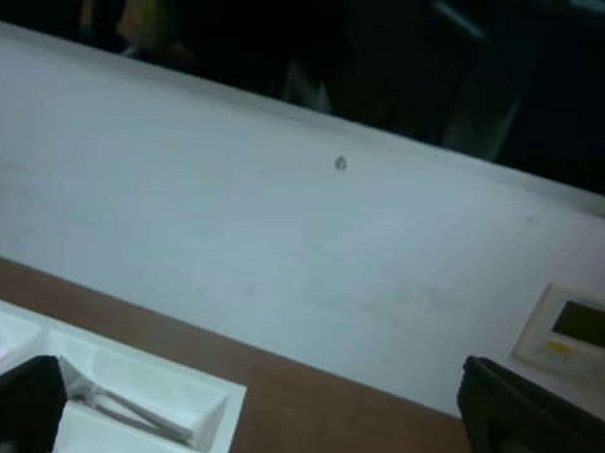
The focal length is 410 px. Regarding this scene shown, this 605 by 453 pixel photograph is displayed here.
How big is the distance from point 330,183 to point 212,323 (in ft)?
1.025

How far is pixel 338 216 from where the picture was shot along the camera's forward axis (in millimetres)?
651

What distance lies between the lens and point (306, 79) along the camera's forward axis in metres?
0.595

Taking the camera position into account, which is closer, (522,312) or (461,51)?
(461,51)

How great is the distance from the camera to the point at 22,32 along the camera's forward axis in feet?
1.975

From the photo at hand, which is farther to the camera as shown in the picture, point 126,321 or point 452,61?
point 126,321

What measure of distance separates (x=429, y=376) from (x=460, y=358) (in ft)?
0.187

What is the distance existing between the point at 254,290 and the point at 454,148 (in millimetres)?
374

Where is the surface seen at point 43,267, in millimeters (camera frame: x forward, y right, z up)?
(694, -464, -75)

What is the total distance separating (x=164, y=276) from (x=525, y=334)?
58.3cm

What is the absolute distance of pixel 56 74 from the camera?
61.9cm

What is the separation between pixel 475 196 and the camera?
2.071 feet

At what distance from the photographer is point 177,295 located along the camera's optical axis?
694 millimetres

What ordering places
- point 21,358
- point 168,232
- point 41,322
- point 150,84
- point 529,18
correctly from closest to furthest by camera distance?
point 21,358 → point 41,322 → point 529,18 → point 150,84 → point 168,232

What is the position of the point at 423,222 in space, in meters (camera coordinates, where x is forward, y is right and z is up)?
(0.645, 0.180, 0.007)

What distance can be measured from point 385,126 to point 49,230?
1.920 ft

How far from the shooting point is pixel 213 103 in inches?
24.36

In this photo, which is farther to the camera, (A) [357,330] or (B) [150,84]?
(A) [357,330]

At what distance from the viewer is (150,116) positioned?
0.628 m

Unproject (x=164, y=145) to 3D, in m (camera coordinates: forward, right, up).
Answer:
(0.638, -0.219, 0.129)

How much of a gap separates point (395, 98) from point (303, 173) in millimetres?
167

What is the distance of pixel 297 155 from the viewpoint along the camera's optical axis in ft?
2.072

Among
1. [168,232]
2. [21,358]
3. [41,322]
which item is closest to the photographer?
[21,358]
